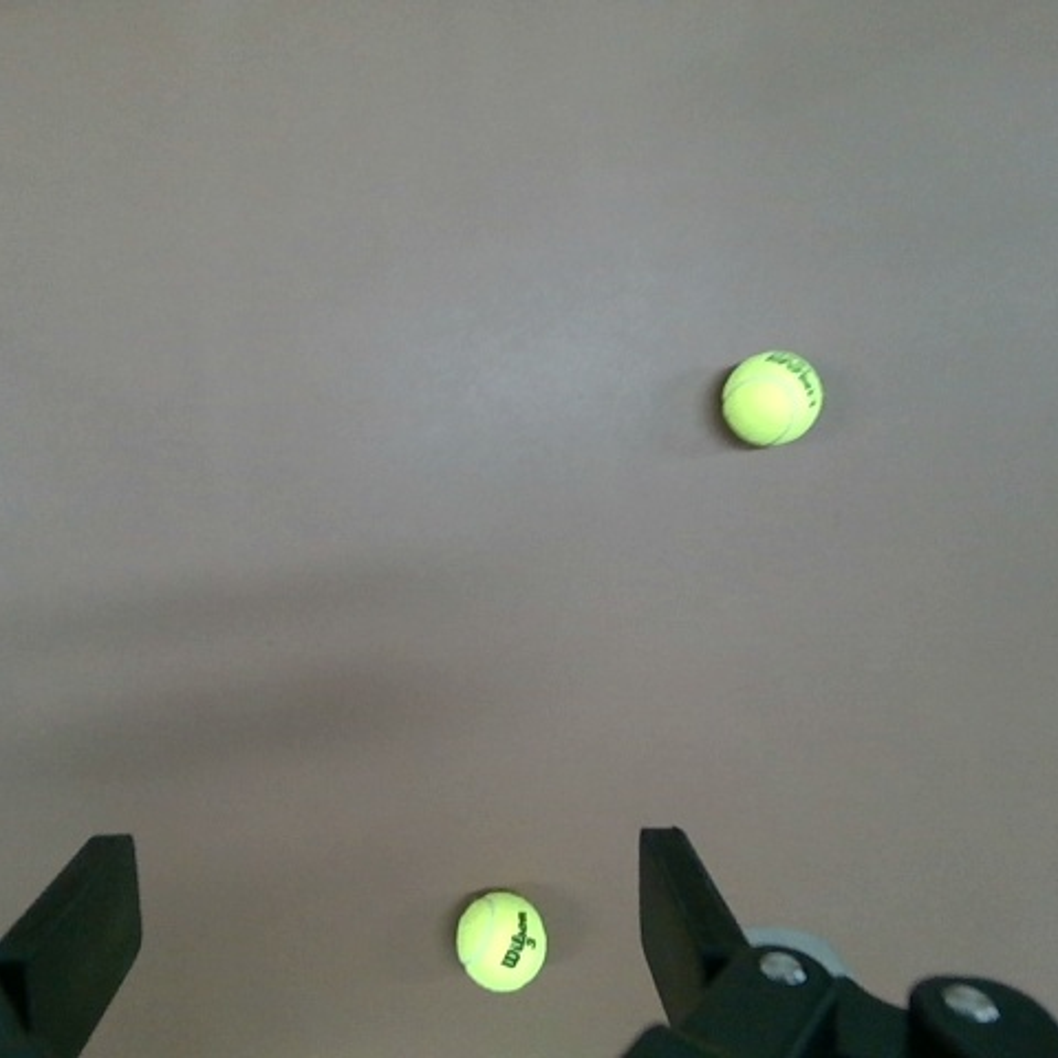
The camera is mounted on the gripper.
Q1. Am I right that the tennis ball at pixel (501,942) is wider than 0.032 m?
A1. Yes.

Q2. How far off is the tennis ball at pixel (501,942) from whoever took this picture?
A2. 62.8 cm.

